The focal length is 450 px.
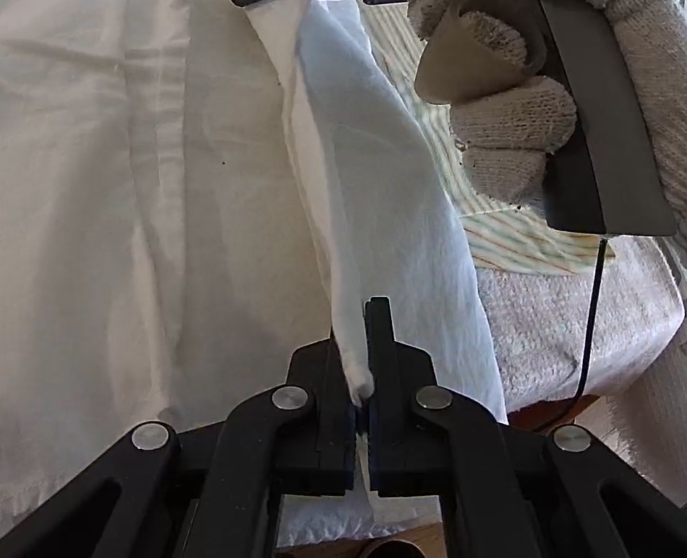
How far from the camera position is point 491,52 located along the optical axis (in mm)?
109

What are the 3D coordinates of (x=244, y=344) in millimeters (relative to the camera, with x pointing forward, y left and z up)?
(136, 31, -21)

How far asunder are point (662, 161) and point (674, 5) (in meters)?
0.046

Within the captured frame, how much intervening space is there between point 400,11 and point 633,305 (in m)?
0.290

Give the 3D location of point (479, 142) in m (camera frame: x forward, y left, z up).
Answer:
(0.128, -0.042, 0.041)

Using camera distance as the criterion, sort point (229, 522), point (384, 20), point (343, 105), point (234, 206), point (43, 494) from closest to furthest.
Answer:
1. point (229, 522)
2. point (43, 494)
3. point (234, 206)
4. point (343, 105)
5. point (384, 20)

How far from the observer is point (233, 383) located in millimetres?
130

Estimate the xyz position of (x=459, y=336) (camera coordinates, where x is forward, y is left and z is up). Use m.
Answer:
(0.171, -0.045, -0.024)

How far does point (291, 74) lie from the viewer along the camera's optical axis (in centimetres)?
17.2

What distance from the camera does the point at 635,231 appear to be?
106 mm

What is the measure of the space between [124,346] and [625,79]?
6.43 inches

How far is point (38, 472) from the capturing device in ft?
0.310

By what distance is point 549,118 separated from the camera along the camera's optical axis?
0.351ft

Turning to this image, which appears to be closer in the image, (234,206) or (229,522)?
(229,522)

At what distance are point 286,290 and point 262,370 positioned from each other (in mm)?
30

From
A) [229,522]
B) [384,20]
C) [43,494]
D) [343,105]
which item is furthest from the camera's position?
[384,20]

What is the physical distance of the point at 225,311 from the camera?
13.8cm

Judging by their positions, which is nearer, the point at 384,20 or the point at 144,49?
the point at 144,49

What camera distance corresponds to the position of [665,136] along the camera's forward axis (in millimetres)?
96

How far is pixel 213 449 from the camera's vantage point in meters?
0.075

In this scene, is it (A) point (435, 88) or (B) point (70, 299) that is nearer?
(B) point (70, 299)

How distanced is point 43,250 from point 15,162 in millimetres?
39

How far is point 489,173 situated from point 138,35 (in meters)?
0.174
